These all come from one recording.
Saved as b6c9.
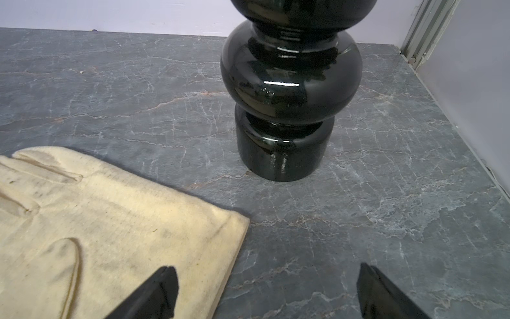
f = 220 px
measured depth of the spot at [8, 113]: 26.3 cm
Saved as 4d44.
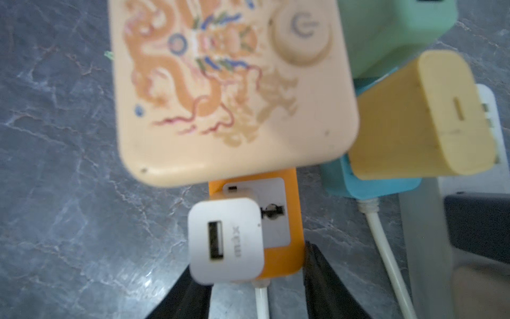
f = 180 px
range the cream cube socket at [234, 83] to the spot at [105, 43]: 14.2 cm
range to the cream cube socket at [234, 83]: 4.6 cm
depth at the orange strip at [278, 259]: 8.8 cm
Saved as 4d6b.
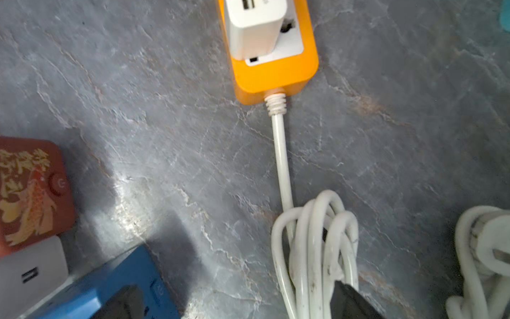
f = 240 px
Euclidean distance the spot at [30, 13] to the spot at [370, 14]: 23.0 cm
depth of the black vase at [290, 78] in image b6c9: 13.3 cm
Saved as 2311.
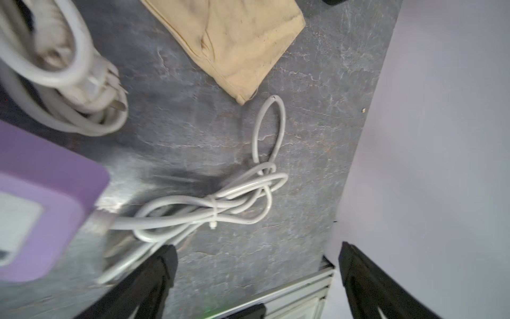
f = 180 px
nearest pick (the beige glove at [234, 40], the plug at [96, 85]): the plug
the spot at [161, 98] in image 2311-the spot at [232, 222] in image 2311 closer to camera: the spot at [161, 98] in image 2311
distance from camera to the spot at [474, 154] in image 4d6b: 18.3 cm
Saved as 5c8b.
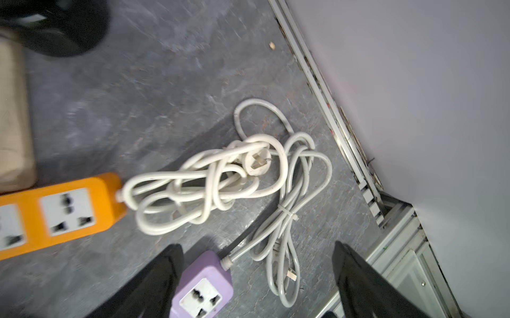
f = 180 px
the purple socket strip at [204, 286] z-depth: 19.7 cm
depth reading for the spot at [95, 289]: 19.3 cm
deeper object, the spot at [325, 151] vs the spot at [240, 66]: the spot at [325, 151]
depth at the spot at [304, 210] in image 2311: 32.7 cm
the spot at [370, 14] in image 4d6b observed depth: 17.5 cm
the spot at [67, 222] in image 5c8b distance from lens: 16.0 cm
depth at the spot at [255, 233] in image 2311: 26.9 cm
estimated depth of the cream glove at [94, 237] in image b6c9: 16.8 cm
